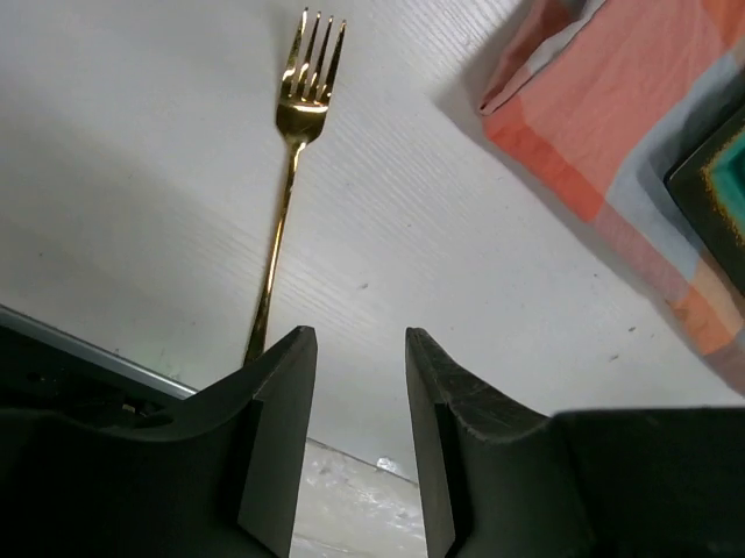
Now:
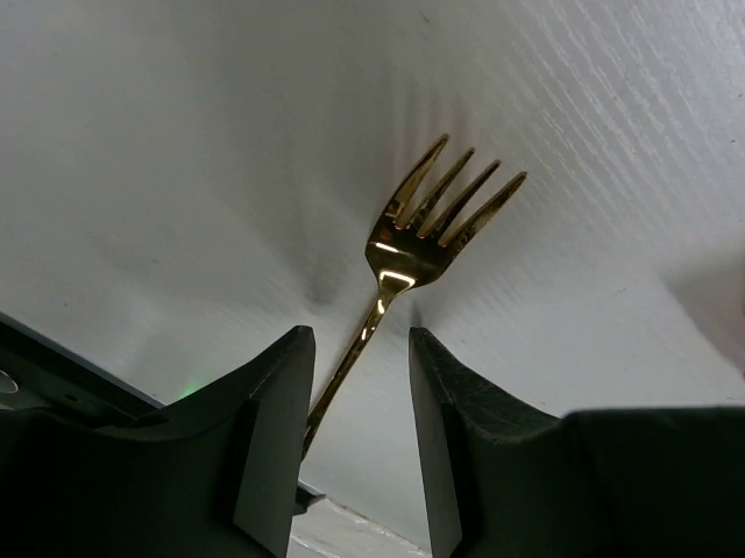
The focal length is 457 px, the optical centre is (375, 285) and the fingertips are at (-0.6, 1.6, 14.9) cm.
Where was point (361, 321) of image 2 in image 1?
[280, 185]
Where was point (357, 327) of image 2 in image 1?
[279, 192]
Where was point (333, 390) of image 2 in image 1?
[271, 269]
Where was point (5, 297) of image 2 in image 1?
out of view
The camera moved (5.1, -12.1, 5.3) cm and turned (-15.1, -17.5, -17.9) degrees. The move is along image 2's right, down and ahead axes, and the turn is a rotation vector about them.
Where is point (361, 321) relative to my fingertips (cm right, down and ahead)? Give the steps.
Same point in image 1: (280, 185)
Lens distortion: small
With the camera's turn undone = (280, 185) rotated by (15.1, 17.5, 17.9) degrees = (476, 45)
Parallax in y = 45 - 321 = -276 px
Pixels from centre = 45 - 285 = -240 px
Depth = (focal length · move down - pixels from centre · move ahead) / parallax = (457 · (-12.1) - (-240) · 5.3) / (-276) = (-5529.7 - (-1272)) / (-276) = -4257.7 / (-276) = 15.4 cm
Right of the camera = (x - centre x) · depth / focal length = (361 - 375) · 15.4 / 457 = -0.5 cm
Down from the camera = (y - centre y) · depth / focal length = (321 - 285) · 15.4 / 457 = 1.2 cm
From the fingertips = (right, down, depth) - fingertips = (-0.5, 1.2, 15.4) - (-0.6, 1.6, 14.9) = (0.1, -0.4, 0.5) cm
If I closed now, would that point be between the fingertips? maybe
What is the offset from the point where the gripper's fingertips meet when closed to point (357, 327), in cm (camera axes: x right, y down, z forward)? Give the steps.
Same point in image 1: (279, 192)
Lens distortion: small
With the camera's turn undone = (279, 192) rotated by (15.1, 17.5, 17.9) degrees = (473, 53)
Parallax in y = 53 - 327 = -274 px
Pixels from centre = 53 - 285 = -232 px
Depth = (focal length · move down - pixels from centre · move ahead) / parallax = (457 · (-12.1) - (-232) · 5.3) / (-274) = (-5529.7 - (-1229.6)) / (-274) = -4300.1 / (-274) = 15.7 cm
Right of the camera = (x - centre x) · depth / focal length = (357 - 375) · 15.7 / 457 = -0.6 cm
Down from the camera = (y - centre y) · depth / focal length = (327 - 285) · 15.7 / 457 = 1.4 cm
From the fingertips = (right, down, depth) - fingertips = (-0.6, 1.4, 15.7) - (-0.6, 1.6, 14.9) = (0.0, -0.2, 0.8) cm
If I closed now, would that point be between the fingertips? maybe
